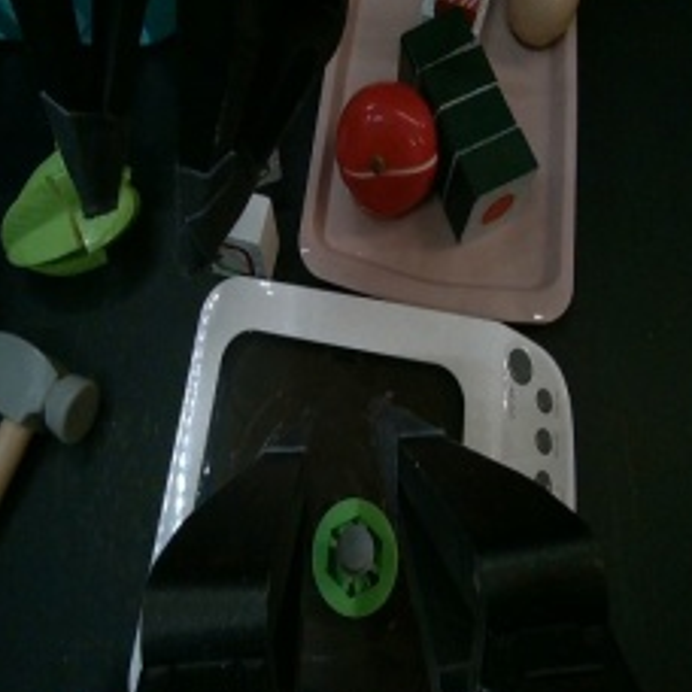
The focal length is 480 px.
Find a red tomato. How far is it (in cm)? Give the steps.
Position in the image: (390, 144)
Edges: (335, 150), (438, 150)
Apparent size = 438 - 335 = 103 px
True size ~ 5.3 cm
Depth = focal length * true size / apparent size = 480 * 5.3 / 103 = 24.7 cm
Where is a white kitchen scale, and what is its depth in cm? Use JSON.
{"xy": [526, 417], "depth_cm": 21.8}
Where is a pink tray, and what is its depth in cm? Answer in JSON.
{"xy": [553, 204], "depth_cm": 27.1}
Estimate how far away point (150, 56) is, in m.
0.31
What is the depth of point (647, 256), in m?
0.26
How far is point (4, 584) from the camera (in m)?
0.23
